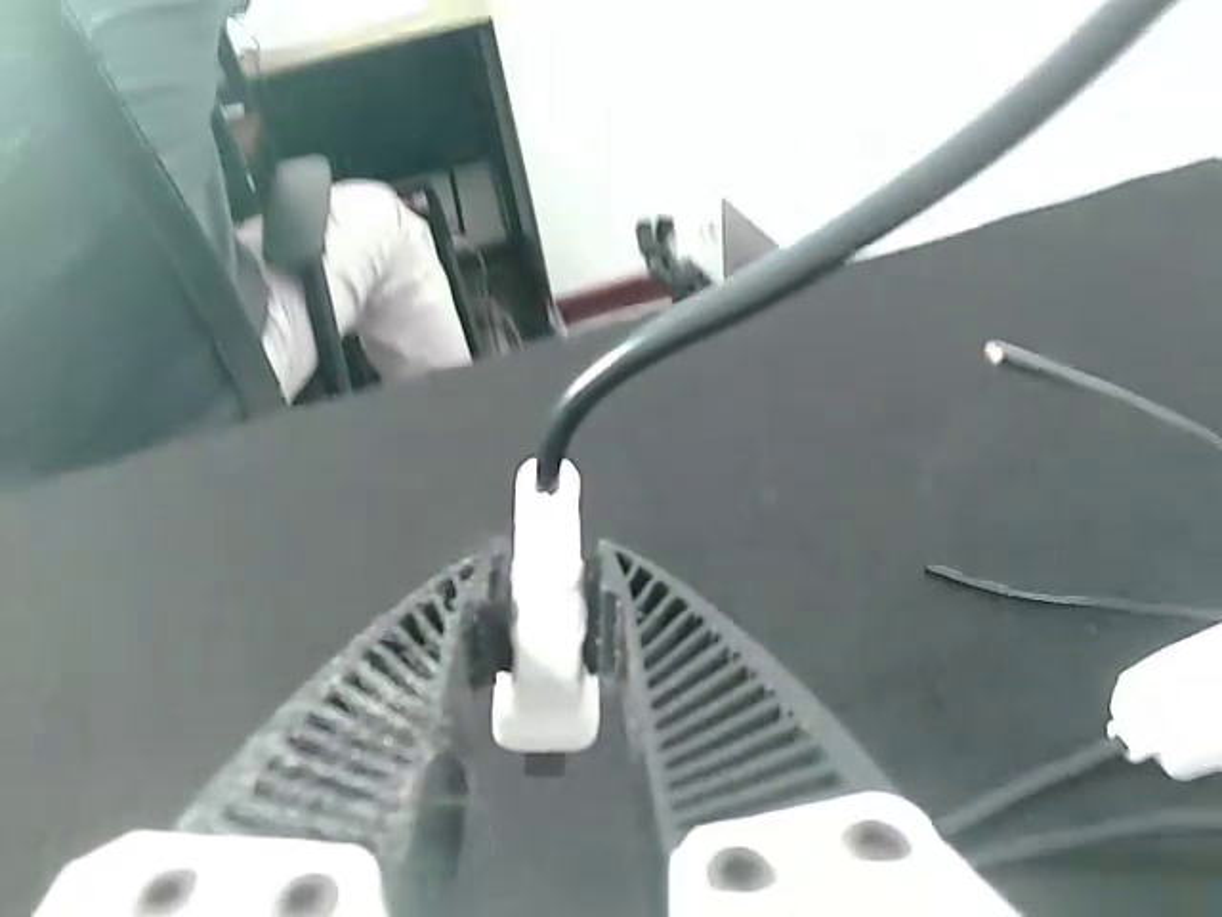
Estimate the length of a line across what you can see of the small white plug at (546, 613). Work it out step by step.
Actual span ≈ 4.1 cm
Edges: (546, 491), (546, 753)
Apparent span = 753 - 491 = 262 px
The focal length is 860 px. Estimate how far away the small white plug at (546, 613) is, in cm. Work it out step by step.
Distance = focal length · actual span / apparent span = 860 · 4.1 / 262 = 13.5 cm
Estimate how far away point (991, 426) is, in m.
0.353
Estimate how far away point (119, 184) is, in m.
0.648
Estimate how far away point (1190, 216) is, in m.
0.444
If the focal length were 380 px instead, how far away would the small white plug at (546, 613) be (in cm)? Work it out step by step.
Distance = focal length · actual span / apparent span = 380 · 4.1 / 262 = 5.9 cm
